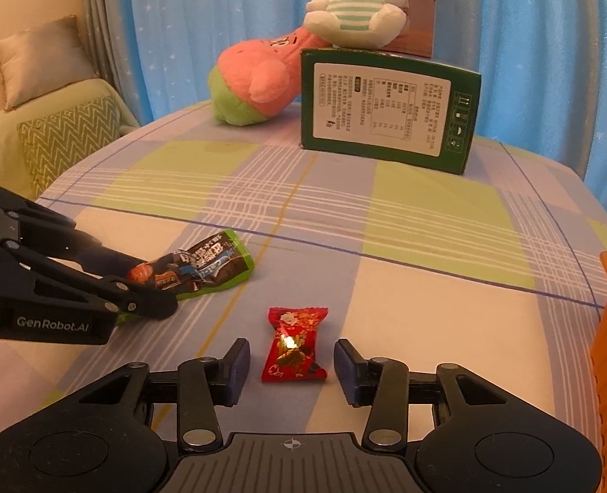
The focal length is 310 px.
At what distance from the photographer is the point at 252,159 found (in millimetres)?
351

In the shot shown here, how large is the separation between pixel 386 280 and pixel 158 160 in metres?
0.315

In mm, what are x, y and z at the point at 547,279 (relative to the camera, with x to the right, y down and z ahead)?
(203, 23, 206)

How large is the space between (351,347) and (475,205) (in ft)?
0.792

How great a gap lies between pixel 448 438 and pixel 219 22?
1.012 meters

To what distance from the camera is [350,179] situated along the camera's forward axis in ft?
1.028

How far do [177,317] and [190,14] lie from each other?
102.4 centimetres

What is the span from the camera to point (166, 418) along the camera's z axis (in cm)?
12.8

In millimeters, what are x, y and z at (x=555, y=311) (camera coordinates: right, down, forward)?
(193, 44, 182)

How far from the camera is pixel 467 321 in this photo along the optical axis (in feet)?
0.591

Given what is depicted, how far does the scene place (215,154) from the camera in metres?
0.367

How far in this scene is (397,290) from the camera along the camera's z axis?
0.201m

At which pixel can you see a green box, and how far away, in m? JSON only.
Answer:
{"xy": [385, 113], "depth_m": 0.323}

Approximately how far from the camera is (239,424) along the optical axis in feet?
0.437

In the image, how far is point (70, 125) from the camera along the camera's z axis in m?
0.818

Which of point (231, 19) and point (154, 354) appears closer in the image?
point (154, 354)

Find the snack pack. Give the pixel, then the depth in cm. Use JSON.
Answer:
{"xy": [207, 265], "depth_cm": 19.7}

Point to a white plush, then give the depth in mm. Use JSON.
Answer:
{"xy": [351, 11], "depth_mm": 283}

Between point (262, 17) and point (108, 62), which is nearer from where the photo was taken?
point (262, 17)

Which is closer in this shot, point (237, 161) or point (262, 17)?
point (237, 161)

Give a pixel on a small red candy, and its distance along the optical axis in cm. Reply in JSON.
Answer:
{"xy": [294, 341], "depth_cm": 14.4}

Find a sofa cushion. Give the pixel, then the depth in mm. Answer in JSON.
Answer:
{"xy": [67, 133], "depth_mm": 815}

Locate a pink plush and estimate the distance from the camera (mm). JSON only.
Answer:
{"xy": [259, 83], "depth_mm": 368}
